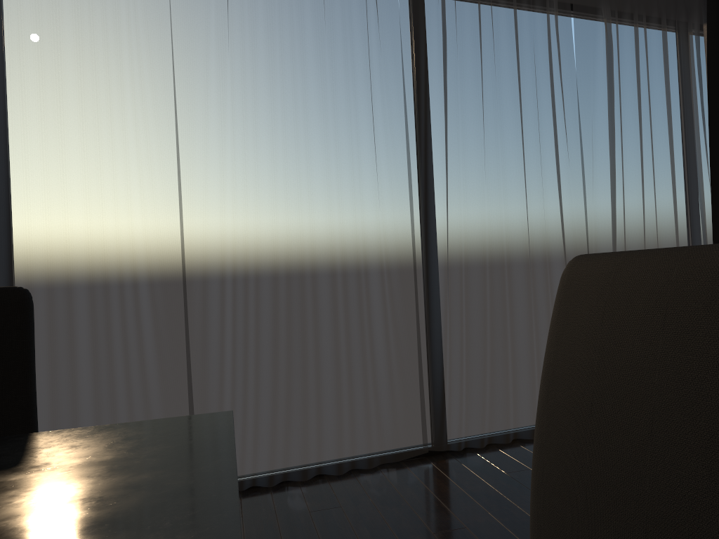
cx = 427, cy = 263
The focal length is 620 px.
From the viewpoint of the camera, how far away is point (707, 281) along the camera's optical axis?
1.76 feet

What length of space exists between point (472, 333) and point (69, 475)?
2.73 m

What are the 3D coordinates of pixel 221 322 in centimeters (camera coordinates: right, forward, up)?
(-91, 272, -26)

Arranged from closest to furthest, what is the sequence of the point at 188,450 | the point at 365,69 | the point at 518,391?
the point at 188,450, the point at 365,69, the point at 518,391

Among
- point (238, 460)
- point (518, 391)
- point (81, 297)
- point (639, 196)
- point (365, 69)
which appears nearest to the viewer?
point (81, 297)

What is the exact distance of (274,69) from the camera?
9.38 feet

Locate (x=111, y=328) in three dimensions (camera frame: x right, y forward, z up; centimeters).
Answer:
(-132, 258, -27)

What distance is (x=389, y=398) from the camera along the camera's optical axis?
120 inches

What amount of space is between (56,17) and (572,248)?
107 inches

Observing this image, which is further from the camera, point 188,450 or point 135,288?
point 135,288

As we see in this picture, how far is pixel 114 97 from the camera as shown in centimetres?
263

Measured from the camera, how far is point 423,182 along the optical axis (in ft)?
10.6

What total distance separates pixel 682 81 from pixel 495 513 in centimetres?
298

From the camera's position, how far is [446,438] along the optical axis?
320 centimetres

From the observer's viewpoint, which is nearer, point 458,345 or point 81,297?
point 81,297

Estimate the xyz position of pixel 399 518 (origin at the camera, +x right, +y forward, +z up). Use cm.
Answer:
(-11, 240, -99)

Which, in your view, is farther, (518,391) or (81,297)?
(518,391)

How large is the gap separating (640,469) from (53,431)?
0.76 meters

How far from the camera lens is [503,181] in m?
3.43

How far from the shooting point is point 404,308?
312 centimetres

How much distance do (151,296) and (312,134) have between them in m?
1.05

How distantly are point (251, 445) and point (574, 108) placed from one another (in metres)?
2.51

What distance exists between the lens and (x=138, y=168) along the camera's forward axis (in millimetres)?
2676
